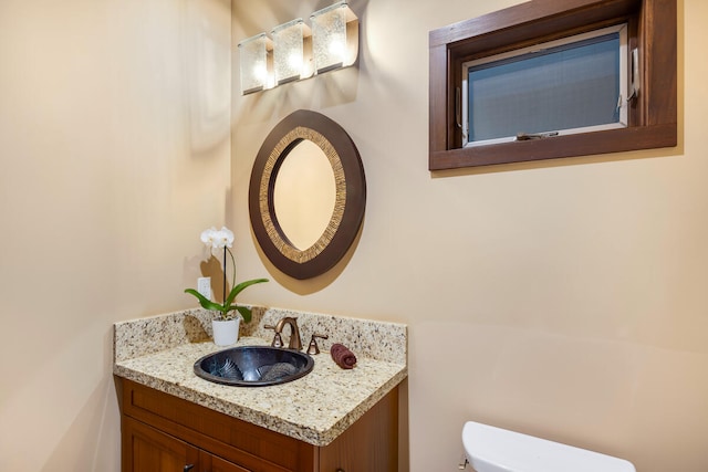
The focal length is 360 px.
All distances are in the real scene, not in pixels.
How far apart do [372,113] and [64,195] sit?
1.14 meters

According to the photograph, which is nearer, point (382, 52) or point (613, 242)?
point (613, 242)

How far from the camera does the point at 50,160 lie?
3.93 feet

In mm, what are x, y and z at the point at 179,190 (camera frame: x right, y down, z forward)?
(-773, -201, 1584)

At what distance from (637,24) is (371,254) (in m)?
1.10

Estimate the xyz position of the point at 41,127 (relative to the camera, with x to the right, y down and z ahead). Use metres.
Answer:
(-1.03, -0.36, 1.18)

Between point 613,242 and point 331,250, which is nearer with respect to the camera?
point 613,242

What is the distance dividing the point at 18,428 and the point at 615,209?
6.36 feet

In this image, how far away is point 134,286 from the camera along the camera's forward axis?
1.42 metres

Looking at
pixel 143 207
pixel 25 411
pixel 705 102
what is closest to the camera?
pixel 705 102

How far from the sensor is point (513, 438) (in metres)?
1.05

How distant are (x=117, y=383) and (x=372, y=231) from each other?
114 cm

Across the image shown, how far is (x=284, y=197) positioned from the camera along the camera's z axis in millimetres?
1658

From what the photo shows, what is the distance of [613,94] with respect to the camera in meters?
1.12

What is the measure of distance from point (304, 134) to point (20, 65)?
950 mm

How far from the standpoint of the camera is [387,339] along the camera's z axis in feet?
4.40

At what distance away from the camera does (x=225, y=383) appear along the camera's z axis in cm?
113

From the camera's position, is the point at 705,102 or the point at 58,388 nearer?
the point at 705,102

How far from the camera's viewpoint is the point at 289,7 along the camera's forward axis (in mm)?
1632

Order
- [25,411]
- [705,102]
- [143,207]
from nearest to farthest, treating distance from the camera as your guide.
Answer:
[705,102] < [25,411] < [143,207]

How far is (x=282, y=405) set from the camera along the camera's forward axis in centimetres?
100

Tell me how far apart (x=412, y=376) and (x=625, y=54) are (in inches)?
49.6

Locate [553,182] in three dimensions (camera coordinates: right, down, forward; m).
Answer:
(0.61, -0.16, 1.09)
